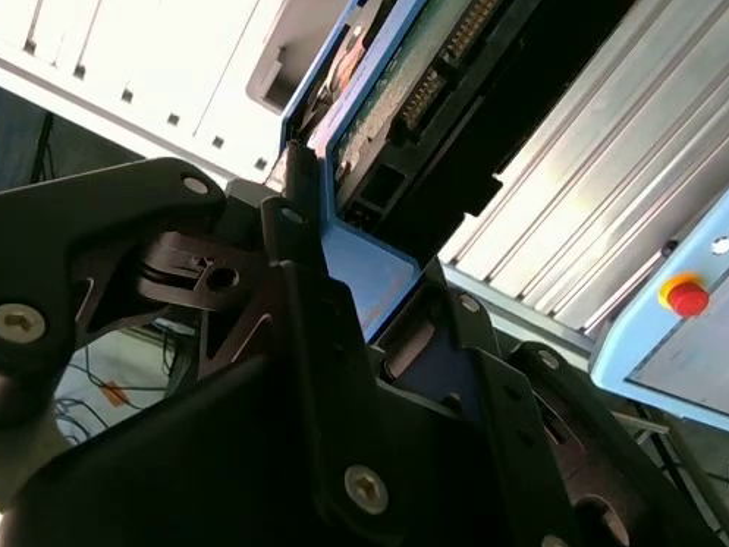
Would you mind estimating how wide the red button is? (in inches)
approximately 1.1 inches
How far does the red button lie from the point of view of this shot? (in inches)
approximately 19.0 inches
